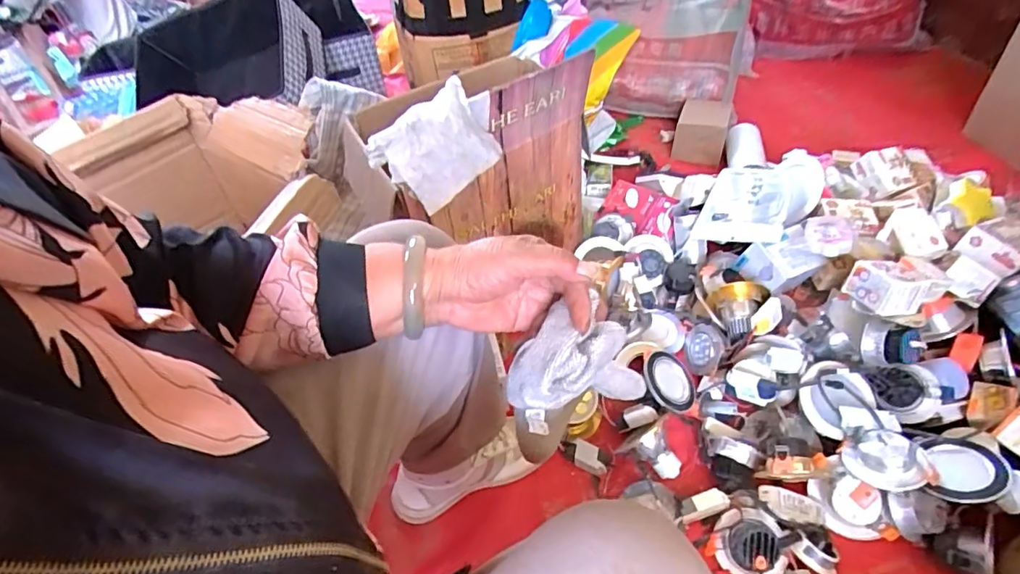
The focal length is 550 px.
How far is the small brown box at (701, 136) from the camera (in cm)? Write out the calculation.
Endpoints: (710, 100), (695, 164)
Actual span ≈ 15.2 cm
Apparent span = sqrt((710 - 695)^2 + (164 - 100)^2) = 66 px
Distance = focal length * actual span / apparent span = 550 * 15.2 / 66 = 126.7 cm
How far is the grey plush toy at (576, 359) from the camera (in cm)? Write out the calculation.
Endpoints: (505, 386), (627, 338)
Actual span ≈ 9.9 cm
Apparent span = sqrt((627 - 505)^2 + (386 - 338)^2) = 131 px
Distance = focal length * actual span / apparent span = 550 * 9.9 / 131 = 41.6 cm
